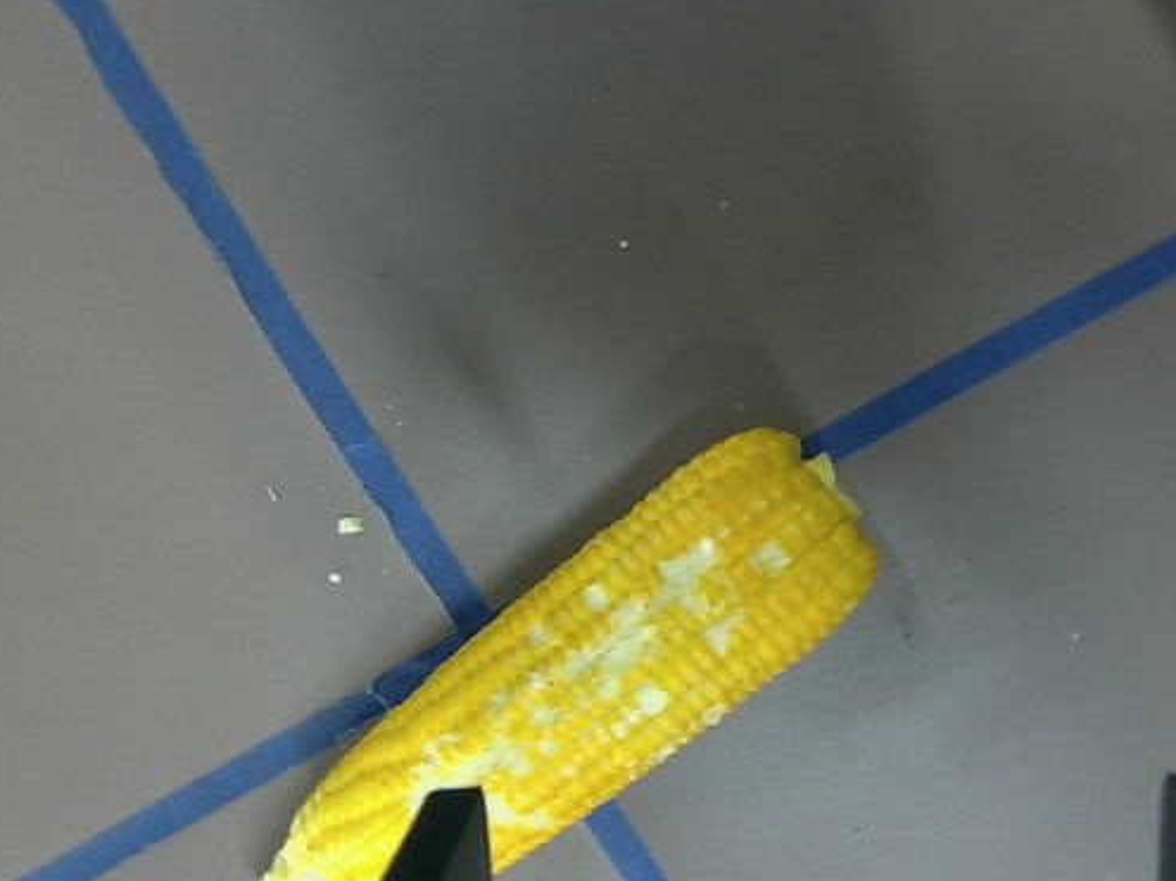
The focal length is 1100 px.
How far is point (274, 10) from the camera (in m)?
0.257
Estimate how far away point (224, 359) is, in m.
0.268
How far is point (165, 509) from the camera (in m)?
0.273
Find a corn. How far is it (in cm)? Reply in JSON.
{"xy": [737, 566], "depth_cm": 23.7}
